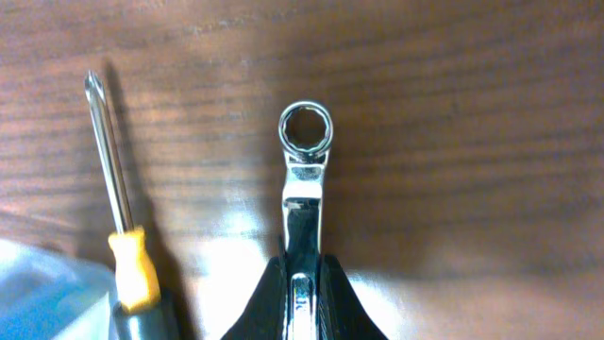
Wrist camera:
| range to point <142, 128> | 10 cm |
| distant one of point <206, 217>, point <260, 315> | Point <206, 217> |
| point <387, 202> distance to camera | 9 cm |
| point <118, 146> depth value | 10 cm |
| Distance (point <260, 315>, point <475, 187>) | 7 cm |
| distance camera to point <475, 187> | 9 cm |
